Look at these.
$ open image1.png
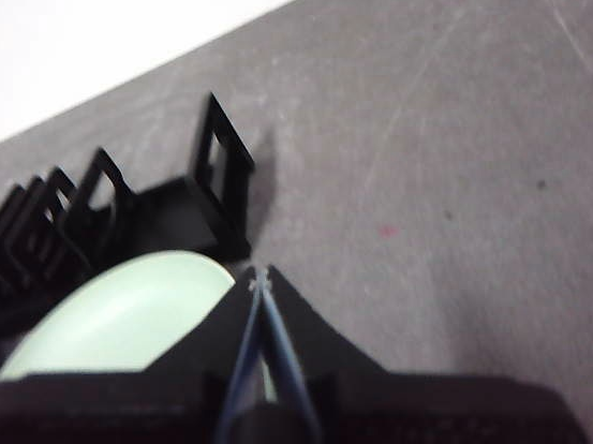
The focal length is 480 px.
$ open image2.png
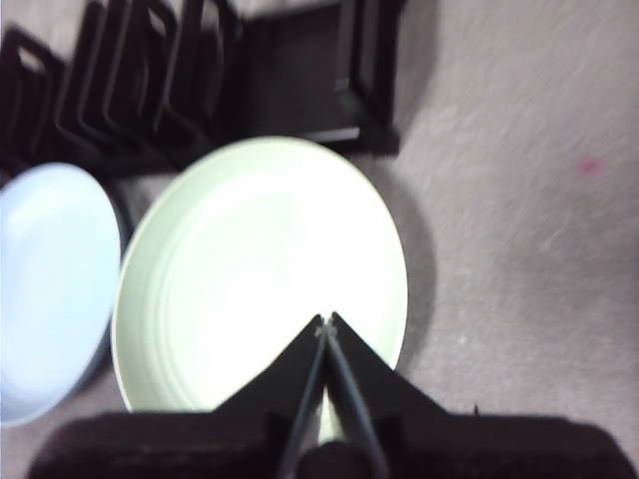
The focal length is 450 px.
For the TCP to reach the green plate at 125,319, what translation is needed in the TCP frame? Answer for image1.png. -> 9.2 centimetres to the left, 13.3 centimetres down, 16.0 centimetres forward
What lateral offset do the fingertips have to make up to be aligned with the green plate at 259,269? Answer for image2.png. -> 4.4 centimetres to the left
